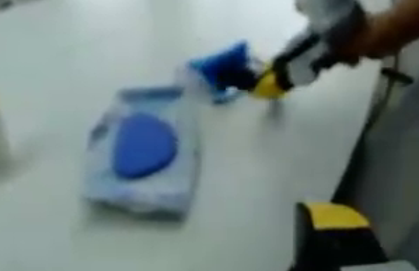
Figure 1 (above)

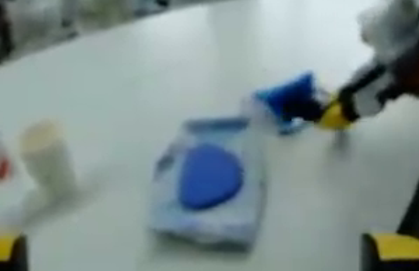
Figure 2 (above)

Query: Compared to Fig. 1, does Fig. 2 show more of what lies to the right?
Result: no
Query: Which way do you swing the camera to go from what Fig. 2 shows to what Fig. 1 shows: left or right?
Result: right
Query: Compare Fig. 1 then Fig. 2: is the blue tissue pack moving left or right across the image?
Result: right
